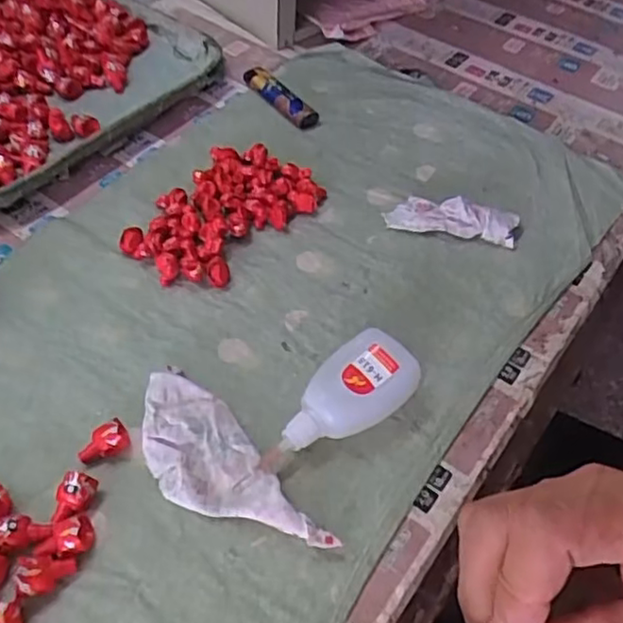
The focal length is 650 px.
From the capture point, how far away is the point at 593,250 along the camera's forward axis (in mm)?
440

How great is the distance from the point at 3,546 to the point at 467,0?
634 mm

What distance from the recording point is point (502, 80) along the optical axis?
56.6 centimetres

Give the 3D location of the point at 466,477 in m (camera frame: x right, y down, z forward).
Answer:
(0.082, 0.087, 0.339)

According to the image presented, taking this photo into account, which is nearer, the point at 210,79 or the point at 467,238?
the point at 467,238

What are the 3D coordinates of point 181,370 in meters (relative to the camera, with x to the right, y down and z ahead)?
(-0.073, 0.033, 0.366)

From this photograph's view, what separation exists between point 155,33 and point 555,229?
0.380 m

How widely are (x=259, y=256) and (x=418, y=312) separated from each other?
11.1 centimetres

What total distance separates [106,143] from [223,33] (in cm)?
20.2

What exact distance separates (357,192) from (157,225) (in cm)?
14.4

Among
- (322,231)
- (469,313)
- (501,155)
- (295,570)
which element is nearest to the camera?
(295,570)

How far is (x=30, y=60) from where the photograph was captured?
0.515m

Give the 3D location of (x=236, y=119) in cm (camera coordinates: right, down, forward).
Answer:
(-6.0, -15.3, 51.7)

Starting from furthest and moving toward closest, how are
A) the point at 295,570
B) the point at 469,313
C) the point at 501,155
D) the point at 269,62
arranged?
the point at 269,62
the point at 501,155
the point at 469,313
the point at 295,570

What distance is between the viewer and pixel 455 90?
1.819 feet

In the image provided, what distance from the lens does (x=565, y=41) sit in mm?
611

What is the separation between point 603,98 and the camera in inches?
21.90

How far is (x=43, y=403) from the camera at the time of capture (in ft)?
1.163

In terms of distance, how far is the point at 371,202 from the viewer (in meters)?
0.463

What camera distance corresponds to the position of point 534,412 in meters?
0.371

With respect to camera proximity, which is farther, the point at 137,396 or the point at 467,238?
the point at 467,238

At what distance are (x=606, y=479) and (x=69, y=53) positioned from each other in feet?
1.615

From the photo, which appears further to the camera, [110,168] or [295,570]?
[110,168]
